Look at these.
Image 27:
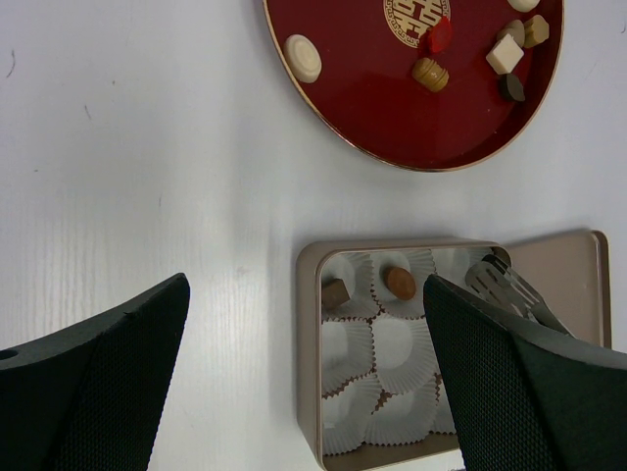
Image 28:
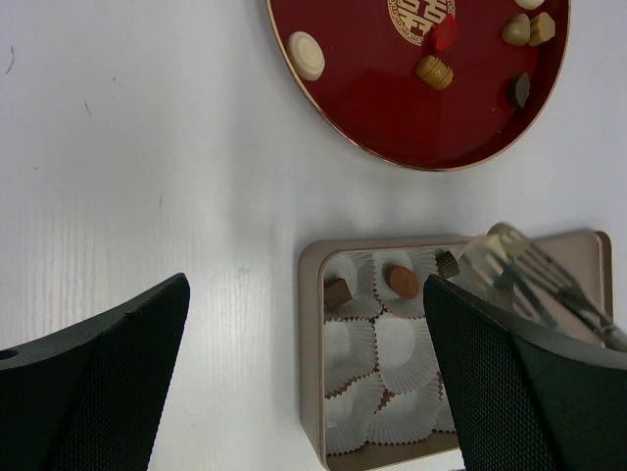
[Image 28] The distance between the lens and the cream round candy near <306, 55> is 304 millimetres.
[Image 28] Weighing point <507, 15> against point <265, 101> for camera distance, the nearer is point <265, 101>.
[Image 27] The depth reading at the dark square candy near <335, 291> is 327 millimetres.
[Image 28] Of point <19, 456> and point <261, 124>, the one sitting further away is point <261, 124>.
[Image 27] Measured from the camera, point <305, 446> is 351 millimetres away.
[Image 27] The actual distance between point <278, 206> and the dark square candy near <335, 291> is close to 87 millimetres.
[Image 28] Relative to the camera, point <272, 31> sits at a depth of 308 millimetres.
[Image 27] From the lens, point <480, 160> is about 354 millimetres away.
